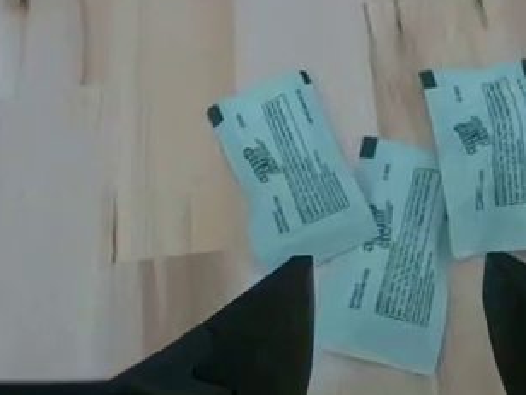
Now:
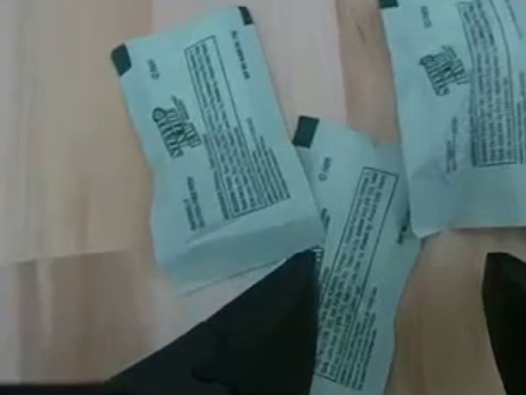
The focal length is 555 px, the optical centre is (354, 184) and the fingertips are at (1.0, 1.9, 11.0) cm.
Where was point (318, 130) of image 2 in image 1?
[378, 145]
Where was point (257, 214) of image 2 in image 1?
[326, 219]
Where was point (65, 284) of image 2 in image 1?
[176, 277]
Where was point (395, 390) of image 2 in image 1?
[452, 326]
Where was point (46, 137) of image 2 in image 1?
[161, 170]
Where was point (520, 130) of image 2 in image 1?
out of view
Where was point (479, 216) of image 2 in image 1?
[500, 242]
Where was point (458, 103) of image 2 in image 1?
[484, 159]
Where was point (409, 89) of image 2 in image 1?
[446, 149]
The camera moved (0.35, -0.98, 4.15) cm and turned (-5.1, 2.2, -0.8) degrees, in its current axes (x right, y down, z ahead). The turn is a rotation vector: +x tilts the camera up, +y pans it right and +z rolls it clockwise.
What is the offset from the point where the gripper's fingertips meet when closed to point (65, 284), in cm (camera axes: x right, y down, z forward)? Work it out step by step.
In image 1: (176, 277)
Lens distortion: small
Corrected for the turn = (176, 277) rotated by (5.1, -2.2, 0.8) degrees = (153, 225)
Parallax in x = 153 - 65 = 88 px
Pixels from centre = 153 - 354 = -201 px
Depth = (focal length * move right - pixels from centre * move ahead) / parallax = (555 * 0.35 - (-201) * 4.15) / 88 = (194.25 - (-834.15)) / 88 = 1028.4 / 88 = 11.7 cm
Right of the camera = (x - centre x) * depth / focal length = (65 - 354) * 11.7 / 555 = -6.1 cm
Down from the camera = (y - centre y) * depth / focal length = (284 - 184) * 11.7 / 555 = 2.1 cm
From the fingertips = (right, down, depth) - fingertips = (-6.1, 2.1, 11.7) - (1.0, 1.9, 11.0) = (-7.1, 0.2, 0.7) cm
Is that point where the fingertips would close? no
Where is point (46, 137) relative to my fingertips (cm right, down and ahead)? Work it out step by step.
In image 1: (161, 170)
Lens distortion: small
Corrected for the turn = (161, 170) rotated by (5.1, -2.2, 0.8) degrees = (136, 117)
Parallax in x = 136 - 46 = 90 px
Pixels from centre = 136 - 354 = -218 px
Depth = (focal length * move right - pixels from centre * move ahead) / parallax = (555 * 0.35 - (-218) * 4.15) / 90 = (194.25 - (-904.7)) / 90 = 1098.95 / 90 = 12.2 cm
Right of the camera = (x - centre x) * depth / focal length = (46 - 354) * 12.2 / 555 = -6.8 cm
Down from the camera = (y - centre y) * depth / focal length = (137 - 184) * 12.2 / 555 = -1.0 cm
From the fingertips = (right, down, depth) - fingertips = (-6.8, -1.0, 12.2) - (1.0, 1.9, 11.0) = (-7.8, -2.9, 1.2) cm
Is that point where the fingertips would close? no
